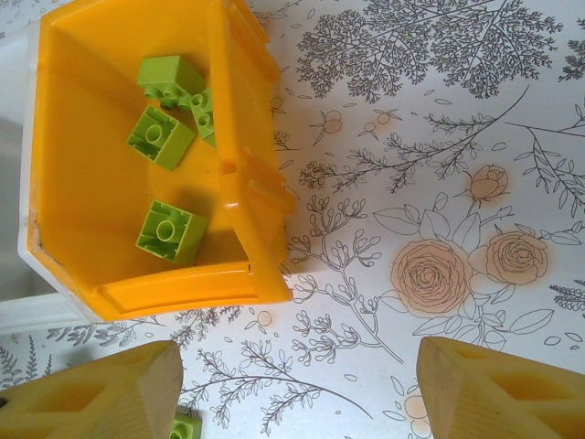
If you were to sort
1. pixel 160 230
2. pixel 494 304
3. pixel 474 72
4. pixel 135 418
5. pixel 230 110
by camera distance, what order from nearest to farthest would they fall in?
pixel 135 418 → pixel 230 110 → pixel 494 304 → pixel 474 72 → pixel 160 230

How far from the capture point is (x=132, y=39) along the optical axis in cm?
21.9

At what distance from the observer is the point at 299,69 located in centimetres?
23.4

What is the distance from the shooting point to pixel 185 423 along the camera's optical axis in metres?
0.210

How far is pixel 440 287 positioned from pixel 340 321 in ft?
0.183

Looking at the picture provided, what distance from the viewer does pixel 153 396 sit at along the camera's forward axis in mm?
77

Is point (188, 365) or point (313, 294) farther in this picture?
point (188, 365)

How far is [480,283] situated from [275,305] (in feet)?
0.366

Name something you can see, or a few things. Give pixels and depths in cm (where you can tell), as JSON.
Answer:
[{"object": "small green brick", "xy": [185, 427]}, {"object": "orange bin", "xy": [248, 175], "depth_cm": 15.2}]

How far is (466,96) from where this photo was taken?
0.194m

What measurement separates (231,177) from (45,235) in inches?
4.23

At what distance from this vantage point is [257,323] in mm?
214

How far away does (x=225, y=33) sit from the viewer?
161 millimetres

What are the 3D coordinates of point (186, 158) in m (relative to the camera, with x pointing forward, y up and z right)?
(0.248, 0.042, -0.076)

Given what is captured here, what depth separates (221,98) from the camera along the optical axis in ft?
0.503

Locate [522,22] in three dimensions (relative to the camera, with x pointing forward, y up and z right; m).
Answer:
(0.190, 0.106, 0.123)

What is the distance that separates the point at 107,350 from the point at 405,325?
204mm

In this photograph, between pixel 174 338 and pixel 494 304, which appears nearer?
pixel 494 304
